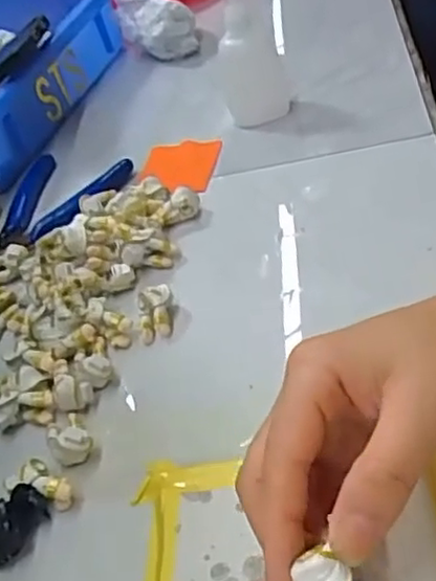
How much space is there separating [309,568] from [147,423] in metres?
0.150

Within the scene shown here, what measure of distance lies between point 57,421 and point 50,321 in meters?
0.061

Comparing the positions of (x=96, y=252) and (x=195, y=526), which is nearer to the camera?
(x=195, y=526)

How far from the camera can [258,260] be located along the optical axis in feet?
1.362

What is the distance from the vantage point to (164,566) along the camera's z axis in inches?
11.36

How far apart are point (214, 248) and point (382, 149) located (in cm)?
13.3

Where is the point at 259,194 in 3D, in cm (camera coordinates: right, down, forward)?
(2.8, -6.2, 46.1)

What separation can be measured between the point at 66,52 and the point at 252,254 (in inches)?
11.43

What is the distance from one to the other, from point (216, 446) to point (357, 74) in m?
0.338

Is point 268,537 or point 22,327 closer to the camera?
point 268,537

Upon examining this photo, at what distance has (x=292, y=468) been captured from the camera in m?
0.225

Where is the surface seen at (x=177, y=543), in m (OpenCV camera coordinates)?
(-0.017, 0.107, 0.293)

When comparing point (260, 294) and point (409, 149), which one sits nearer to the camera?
point (260, 294)

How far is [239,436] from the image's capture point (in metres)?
0.327

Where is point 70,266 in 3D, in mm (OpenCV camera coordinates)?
(-86, -13, 431)

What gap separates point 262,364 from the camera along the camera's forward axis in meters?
0.359

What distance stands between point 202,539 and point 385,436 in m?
0.109

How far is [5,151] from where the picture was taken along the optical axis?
54.4 centimetres

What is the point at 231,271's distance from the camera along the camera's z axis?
415 millimetres

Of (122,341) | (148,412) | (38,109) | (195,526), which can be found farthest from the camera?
(38,109)

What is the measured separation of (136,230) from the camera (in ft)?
1.432

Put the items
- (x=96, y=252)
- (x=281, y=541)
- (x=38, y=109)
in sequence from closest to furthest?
1. (x=281, y=541)
2. (x=96, y=252)
3. (x=38, y=109)

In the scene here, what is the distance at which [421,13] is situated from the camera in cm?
111.2
